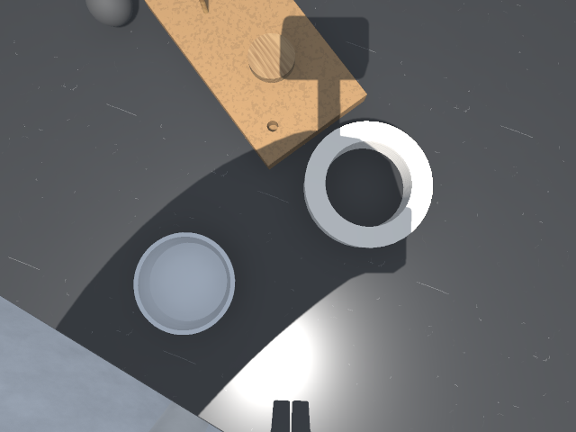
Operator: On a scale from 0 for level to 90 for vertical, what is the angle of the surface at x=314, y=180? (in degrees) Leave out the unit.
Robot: 0
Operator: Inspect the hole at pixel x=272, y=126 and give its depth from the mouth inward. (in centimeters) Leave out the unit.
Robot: 1.2
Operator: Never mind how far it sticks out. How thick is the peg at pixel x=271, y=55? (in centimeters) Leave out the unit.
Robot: 4.3
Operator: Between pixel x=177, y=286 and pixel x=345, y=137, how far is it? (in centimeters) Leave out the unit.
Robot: 20.2
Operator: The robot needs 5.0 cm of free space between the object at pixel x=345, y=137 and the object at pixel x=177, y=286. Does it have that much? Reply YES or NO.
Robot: YES
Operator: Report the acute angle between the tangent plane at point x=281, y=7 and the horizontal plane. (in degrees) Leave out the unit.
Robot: 0
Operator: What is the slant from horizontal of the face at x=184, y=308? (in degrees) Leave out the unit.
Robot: 0
